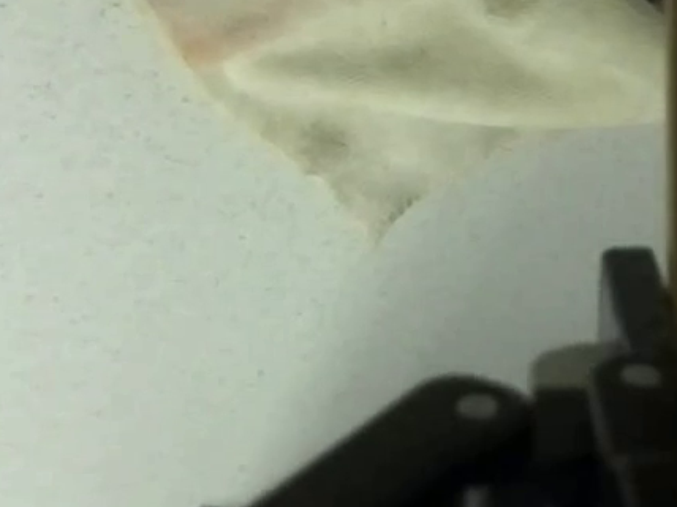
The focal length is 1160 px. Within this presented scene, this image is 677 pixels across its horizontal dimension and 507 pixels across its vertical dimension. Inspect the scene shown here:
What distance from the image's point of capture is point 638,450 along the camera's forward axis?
0.350ft

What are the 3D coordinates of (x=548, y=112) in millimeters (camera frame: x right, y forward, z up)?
(79, 429, 53)

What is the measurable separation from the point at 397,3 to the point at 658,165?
0.625ft

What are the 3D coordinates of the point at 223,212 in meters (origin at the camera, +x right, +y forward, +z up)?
(-0.047, 0.495, 0.018)

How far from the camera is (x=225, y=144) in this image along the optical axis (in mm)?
458

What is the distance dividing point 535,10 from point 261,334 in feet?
0.886

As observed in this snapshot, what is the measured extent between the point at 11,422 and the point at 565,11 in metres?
0.371

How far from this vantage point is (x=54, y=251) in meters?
0.494

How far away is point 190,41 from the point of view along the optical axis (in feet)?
1.310

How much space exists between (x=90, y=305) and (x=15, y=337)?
0.126 ft

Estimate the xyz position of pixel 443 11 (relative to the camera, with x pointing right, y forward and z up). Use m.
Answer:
(0.038, 0.407, 0.086)

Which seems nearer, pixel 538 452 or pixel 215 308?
pixel 538 452

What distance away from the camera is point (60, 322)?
0.542 m

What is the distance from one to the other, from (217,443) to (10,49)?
13.58 inches

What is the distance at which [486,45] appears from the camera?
41.2 cm

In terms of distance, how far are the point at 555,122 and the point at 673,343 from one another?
31.1cm

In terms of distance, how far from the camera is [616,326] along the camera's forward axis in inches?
5.69

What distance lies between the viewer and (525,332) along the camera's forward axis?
2.156 feet

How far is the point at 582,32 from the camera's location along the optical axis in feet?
1.249
